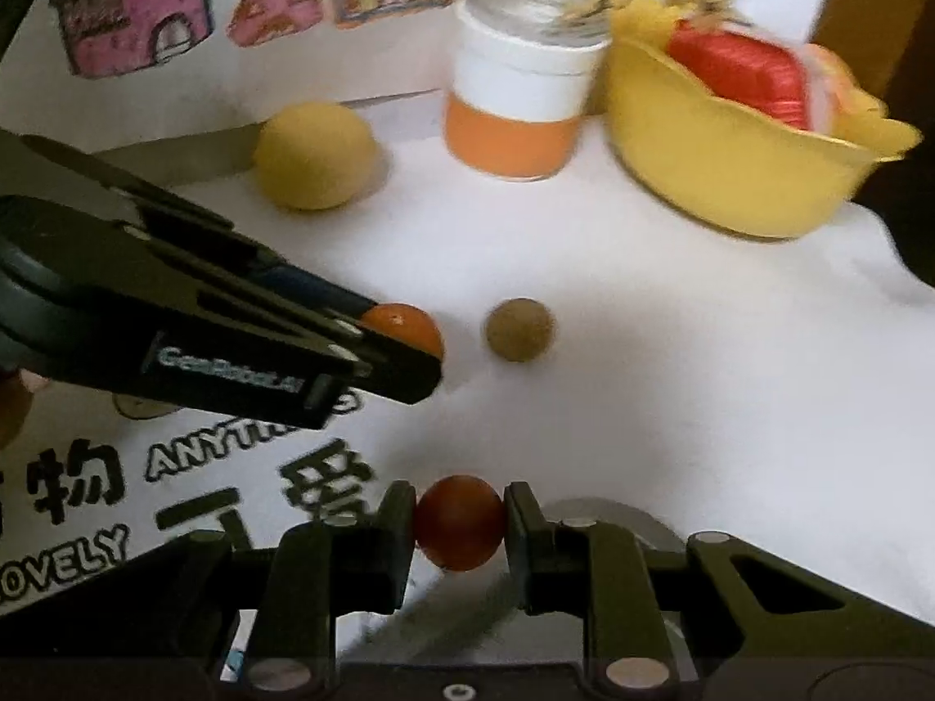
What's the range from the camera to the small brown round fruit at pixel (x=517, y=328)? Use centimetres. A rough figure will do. It's about 25 centimetres away.
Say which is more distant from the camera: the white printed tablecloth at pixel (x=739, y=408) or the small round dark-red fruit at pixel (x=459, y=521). The white printed tablecloth is the more distant one.
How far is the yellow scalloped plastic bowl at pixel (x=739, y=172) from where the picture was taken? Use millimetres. Close to 298 millimetres.
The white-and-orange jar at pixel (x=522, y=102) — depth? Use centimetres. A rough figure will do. It's about 31 centimetres away.
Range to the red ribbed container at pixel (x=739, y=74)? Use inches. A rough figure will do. Roughly 12 inches from the viewpoint.
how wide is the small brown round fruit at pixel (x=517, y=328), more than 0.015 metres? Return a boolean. True
